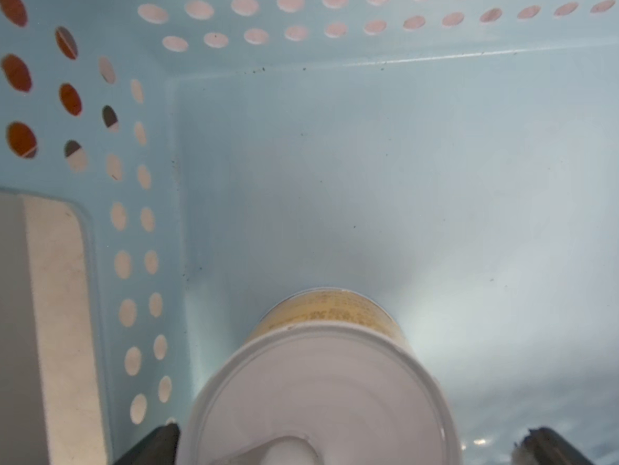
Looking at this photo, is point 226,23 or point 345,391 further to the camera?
point 226,23

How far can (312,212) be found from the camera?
0.519ft

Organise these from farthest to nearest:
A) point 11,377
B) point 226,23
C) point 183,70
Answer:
point 183,70
point 226,23
point 11,377

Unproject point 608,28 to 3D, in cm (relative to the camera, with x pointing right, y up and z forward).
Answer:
(13.1, 8.4, 14.1)

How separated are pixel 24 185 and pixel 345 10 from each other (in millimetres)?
109

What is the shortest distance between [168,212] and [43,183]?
0.189 ft

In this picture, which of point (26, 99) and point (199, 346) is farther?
point (199, 346)

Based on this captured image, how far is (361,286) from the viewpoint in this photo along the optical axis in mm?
155

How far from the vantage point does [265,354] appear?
94mm

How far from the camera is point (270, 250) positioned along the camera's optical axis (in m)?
0.16

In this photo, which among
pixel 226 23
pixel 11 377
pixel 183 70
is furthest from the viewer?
pixel 183 70

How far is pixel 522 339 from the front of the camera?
147 mm

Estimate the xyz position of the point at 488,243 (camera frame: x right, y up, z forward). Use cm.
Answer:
(8.1, -0.4, 15.0)

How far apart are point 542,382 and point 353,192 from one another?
11.8 cm

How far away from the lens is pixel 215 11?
5.03 inches

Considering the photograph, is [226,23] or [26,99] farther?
[226,23]

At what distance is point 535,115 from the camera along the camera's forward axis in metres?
0.15

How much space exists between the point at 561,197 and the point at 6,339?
0.19 m

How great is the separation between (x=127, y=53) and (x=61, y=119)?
4.4 cm

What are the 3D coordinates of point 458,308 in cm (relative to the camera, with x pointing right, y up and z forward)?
(6.8, -3.2, 15.1)

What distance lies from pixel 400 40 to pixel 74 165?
0.404 ft

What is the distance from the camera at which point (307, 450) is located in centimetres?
9.2

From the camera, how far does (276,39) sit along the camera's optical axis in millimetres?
143
